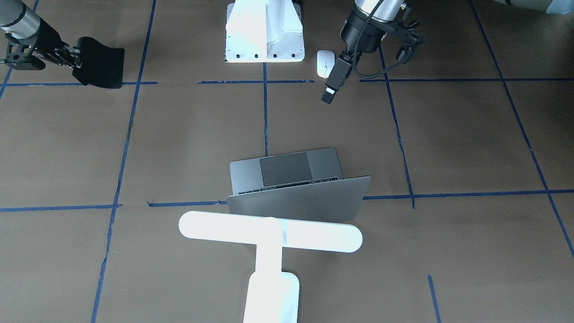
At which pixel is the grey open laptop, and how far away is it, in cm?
(314, 187), 64.1 cm
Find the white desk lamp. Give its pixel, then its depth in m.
(272, 297), 0.417 m
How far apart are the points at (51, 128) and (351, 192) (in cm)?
86.6
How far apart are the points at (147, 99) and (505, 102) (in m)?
1.141
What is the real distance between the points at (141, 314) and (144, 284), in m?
0.065
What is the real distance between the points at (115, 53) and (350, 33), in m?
0.829
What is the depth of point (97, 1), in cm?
111.7
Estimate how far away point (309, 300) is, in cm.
73.8
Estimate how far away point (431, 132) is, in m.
0.949
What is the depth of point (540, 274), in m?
0.785
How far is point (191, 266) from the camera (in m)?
0.759
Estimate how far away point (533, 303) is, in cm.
76.0
